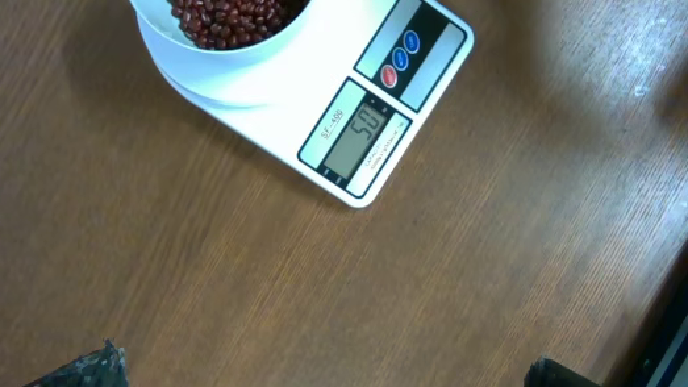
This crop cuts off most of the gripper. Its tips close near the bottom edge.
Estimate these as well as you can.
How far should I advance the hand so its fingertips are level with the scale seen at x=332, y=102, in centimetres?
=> approximately 23.3 cm
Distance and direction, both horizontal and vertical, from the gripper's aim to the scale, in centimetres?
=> right by 0.1 cm, then up by 2.0 cm
